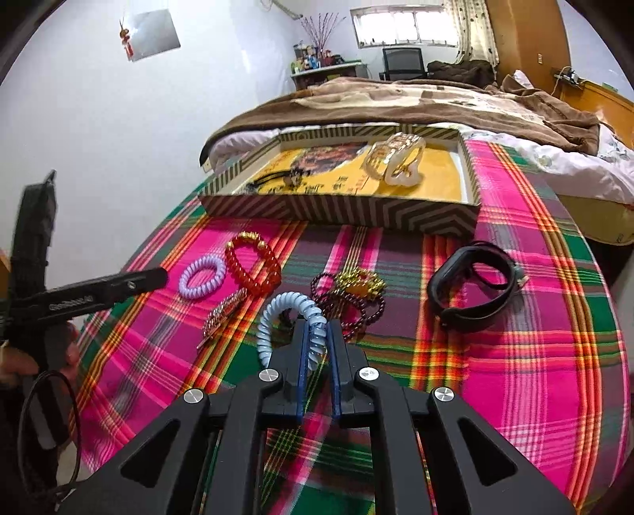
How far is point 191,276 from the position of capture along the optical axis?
0.742 ft

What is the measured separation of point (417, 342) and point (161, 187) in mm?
1516

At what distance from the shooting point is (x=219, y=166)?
84.9cm

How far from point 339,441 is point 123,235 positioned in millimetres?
1409

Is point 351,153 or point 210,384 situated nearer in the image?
point 210,384

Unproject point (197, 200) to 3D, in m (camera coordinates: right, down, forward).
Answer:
(-0.198, -0.110, 0.368)

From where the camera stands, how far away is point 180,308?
19.8 centimetres

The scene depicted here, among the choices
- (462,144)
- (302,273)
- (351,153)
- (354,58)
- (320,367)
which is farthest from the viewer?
(354,58)

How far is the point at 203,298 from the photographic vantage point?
20.1cm

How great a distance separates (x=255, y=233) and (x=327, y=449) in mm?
200

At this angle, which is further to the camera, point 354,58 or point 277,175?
point 354,58

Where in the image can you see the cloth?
(534, 356)

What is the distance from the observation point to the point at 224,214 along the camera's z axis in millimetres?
295

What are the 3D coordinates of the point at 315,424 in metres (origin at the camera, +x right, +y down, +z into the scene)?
(0.000, 0.086, 0.113)

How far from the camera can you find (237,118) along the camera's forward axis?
820mm

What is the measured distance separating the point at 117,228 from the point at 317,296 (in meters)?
1.33

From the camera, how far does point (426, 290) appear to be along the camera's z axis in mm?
142

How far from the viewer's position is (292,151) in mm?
414
